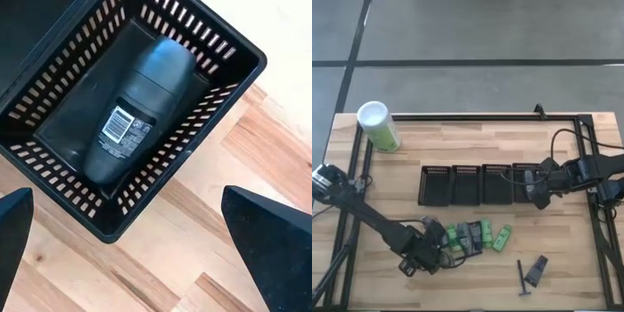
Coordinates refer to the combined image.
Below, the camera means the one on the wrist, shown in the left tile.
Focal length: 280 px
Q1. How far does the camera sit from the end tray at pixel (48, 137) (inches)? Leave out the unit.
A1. 8.9

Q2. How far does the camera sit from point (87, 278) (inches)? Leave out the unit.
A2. 9.1

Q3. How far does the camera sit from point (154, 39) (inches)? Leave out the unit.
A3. 9.4

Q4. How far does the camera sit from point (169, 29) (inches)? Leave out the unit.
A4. 8.8

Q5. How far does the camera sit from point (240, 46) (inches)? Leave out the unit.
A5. 7.7

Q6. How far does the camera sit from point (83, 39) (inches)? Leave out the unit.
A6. 7.7

